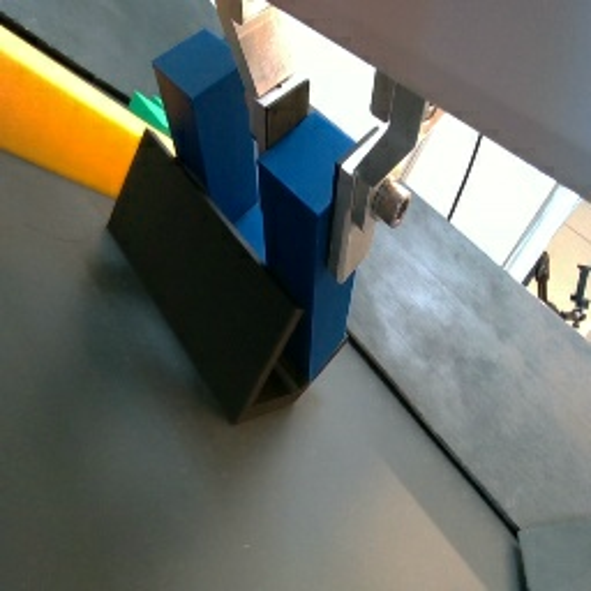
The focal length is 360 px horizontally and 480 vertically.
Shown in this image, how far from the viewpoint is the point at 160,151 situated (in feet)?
0.611

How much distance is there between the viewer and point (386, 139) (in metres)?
0.107

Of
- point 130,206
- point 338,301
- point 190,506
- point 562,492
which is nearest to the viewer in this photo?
point 190,506

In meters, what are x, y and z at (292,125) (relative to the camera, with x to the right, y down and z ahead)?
(0.001, -0.049, 0.135)

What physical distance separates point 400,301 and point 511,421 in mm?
135

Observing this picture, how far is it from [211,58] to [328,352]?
0.393 feet

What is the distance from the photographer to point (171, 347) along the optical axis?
0.548 ft

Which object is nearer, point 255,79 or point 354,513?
point 255,79

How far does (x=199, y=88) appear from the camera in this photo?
148 millimetres

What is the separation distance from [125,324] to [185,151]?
0.222ft

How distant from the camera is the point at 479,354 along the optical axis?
1.215ft

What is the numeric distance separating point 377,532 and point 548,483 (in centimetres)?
23.6

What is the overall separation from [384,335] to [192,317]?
0.826 ft

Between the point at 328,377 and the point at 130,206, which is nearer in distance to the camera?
the point at 130,206

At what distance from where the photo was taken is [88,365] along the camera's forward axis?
0.126 meters

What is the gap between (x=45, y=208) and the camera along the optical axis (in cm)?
17.7

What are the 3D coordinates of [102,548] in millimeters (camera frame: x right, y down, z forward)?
(-46, 47, 89)

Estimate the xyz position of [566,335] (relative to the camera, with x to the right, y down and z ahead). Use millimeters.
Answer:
(299, 30, 384)

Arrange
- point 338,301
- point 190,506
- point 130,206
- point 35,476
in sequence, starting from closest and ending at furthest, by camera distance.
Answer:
1. point 35,476
2. point 190,506
3. point 338,301
4. point 130,206

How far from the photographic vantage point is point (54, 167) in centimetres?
20.7

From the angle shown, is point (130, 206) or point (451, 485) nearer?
point (130, 206)

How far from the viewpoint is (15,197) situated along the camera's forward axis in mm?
167
